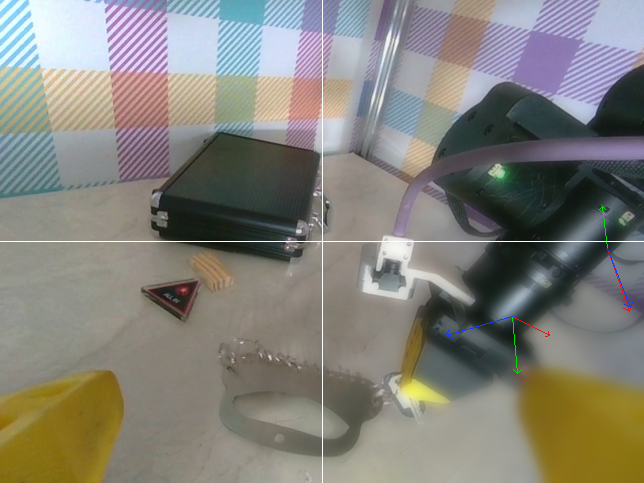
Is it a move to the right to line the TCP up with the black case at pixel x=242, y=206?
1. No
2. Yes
1.
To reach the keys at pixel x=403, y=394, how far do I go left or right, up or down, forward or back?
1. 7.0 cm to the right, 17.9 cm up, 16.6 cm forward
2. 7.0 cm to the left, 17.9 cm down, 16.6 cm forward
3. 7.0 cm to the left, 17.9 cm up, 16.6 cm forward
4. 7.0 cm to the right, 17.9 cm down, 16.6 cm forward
4.
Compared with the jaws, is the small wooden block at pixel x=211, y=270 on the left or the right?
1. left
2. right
1.
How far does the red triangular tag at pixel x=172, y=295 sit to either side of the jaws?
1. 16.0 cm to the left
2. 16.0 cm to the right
1.
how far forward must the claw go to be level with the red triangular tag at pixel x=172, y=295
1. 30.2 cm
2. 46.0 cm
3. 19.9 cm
1.
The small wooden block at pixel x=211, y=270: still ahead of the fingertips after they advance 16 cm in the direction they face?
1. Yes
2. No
1.
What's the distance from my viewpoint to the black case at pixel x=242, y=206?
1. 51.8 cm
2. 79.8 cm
1.
